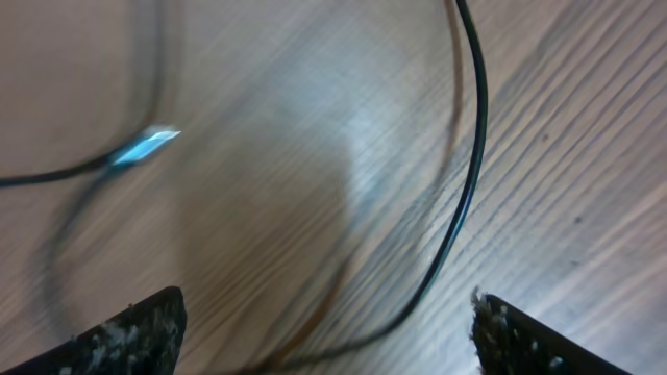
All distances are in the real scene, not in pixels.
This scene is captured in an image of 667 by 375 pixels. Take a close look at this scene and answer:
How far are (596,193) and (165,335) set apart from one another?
249 mm

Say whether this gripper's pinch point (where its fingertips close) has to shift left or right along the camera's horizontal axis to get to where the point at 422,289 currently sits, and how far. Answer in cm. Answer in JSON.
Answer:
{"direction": "right", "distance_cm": 5.7}

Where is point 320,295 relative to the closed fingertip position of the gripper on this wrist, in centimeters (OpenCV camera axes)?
(-0.8, 3.3, 11.8)

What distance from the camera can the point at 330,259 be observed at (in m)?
0.212

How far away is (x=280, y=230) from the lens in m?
0.210

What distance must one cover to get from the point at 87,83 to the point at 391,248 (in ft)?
0.693

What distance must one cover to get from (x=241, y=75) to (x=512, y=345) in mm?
192

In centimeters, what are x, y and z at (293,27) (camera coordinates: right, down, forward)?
(-2.5, -9.7, 20.4)

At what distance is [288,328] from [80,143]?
171mm

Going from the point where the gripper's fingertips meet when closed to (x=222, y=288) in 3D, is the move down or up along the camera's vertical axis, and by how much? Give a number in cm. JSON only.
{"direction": "down", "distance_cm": 2.8}

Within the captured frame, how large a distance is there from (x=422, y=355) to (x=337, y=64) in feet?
0.629

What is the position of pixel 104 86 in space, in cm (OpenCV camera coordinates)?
(-13.9, -6.2, 20.3)

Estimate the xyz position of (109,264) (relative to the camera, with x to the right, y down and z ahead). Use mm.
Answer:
(-140, 47, 209)

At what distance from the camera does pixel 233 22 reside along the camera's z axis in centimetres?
20.3

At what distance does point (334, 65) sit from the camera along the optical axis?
206mm

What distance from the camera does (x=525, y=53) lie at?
20.8 centimetres

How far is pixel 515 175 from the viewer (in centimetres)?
21.2

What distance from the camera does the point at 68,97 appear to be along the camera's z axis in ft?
0.665

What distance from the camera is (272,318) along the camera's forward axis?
0.698 ft

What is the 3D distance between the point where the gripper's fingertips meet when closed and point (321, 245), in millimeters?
116

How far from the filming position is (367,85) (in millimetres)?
207

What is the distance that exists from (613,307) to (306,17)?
26.9cm
